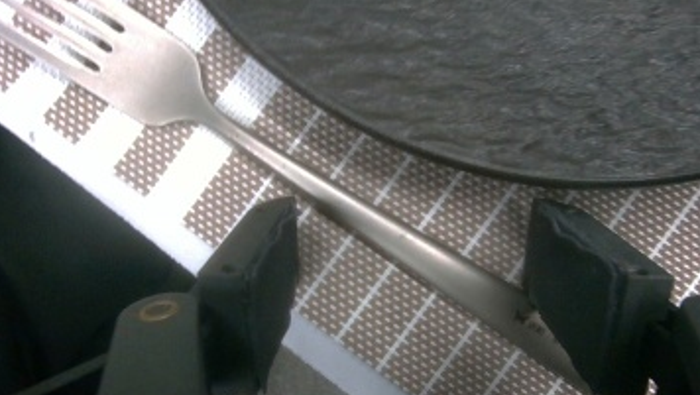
How far away does pixel (x=319, y=262) sit from the point where this was shot?
Options: 0.031 m | 0.017 m | 0.112 m | 0.059 m
Answer: 0.112 m
distance from camera to pixel (x=610, y=282)?
Options: 0.063 m | 0.122 m
Answer: 0.063 m
If you stretched a string from pixel (x=586, y=250) straight to pixel (x=673, y=315), how long would it be?
Answer: 0.015 m
